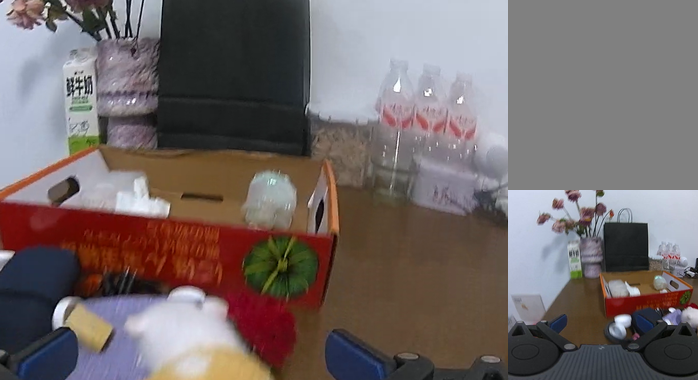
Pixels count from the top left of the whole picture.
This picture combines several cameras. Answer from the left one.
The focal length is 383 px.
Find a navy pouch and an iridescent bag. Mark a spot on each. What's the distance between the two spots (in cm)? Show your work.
Navy pouch: pixel (22, 297), depth ≈ 25.3 cm
Iridescent bag: pixel (272, 193), depth ≈ 41.2 cm
Offset across the image ≈ 22.7 cm
Depth offset = 41.2 - 25.3 = 15.9 cm
Straight-line distance = √(offset across the image² + depth offset²) = √(22.7² + 15.9²) = 27.7 cm
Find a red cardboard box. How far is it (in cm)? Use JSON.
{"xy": [170, 250], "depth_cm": 31.2}
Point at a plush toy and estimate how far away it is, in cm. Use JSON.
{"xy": [197, 379], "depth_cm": 16.8}
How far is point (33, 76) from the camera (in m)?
0.842
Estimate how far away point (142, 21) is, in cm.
69.2
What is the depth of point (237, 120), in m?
0.607
